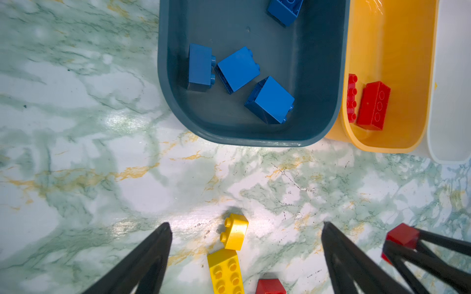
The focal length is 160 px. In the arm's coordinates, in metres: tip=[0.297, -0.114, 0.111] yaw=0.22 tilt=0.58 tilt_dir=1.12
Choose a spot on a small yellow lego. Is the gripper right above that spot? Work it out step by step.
Small yellow lego: pixel (223, 260)
Going straight down, the gripper lands at: (209, 182)
Gap right in the picture ≈ 0.011 m
Gap up in the picture ≈ -0.077 m
Picture right, in the arm's axes = (cos(yaw), sin(yaw)) = (cos(0.22), sin(0.22)) = (0.976, 0.218)
Picture up, in the arm's axes = (-sin(yaw), cos(yaw)) = (-0.218, 0.976)
Move = gap right × picture right + gap up × picture up = 0.011 × (0.976, 0.218) + (-0.077) × (-0.218, 0.976) = (0.028, -0.073) m
Target = tip + move = (0.297, -0.114) + (0.028, -0.073) = (0.325, -0.187) m
Distance to move = √(0.028² + (-0.073)²) = 0.078 m
Lined up (within 0.02 m)? 0.078 ≥ 0.02, so no
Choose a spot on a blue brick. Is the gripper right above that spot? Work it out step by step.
Blue brick: pixel (270, 101)
Going straight down, the gripper lands at: (209, 182)
Gap right in the picture ≈ 0.060 m
Gap up in the picture ≈ 0.084 m
Picture right, in the arm's axes = (cos(yaw), sin(yaw)) = (cos(0.22), sin(0.22)) = (0.976, 0.218)
Picture up, in the arm's axes = (-sin(yaw), cos(yaw)) = (-0.218, 0.976)
Move = gap right × picture right + gap up × picture up = 0.060 × (0.976, 0.218) + 0.084 × (-0.218, 0.976) = (0.040, 0.095) m
Target = tip + move = (0.297, -0.114) + (0.040, 0.095) = (0.337, -0.019) m
Distance to move = √(0.040² + 0.095²) = 0.103 m
Lined up (within 0.02 m)? 0.103 ≥ 0.02, so no
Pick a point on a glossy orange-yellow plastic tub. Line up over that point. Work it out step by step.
Glossy orange-yellow plastic tub: pixel (391, 27)
Going straight down, the gripper lands at: (209, 182)
Gap right in the picture ≈ 0.293 m
Gap up in the picture ≈ 0.213 m
Picture right, in the arm's axes = (cos(yaw), sin(yaw)) = (cos(0.22), sin(0.22)) = (0.976, 0.218)
Picture up, in the arm's axes = (-sin(yaw), cos(yaw)) = (-0.218, 0.976)
Move = gap right × picture right + gap up × picture up = 0.293 × (0.976, 0.218) + 0.213 × (-0.218, 0.976) = (0.240, 0.272) m
Target = tip + move = (0.297, -0.114) + (0.240, 0.272) = (0.537, 0.158) m
Distance to move = √(0.240² + 0.272²) = 0.363 m
Lined up to begin with (within 0.02 m)? 0.363 ≥ 0.02, so no
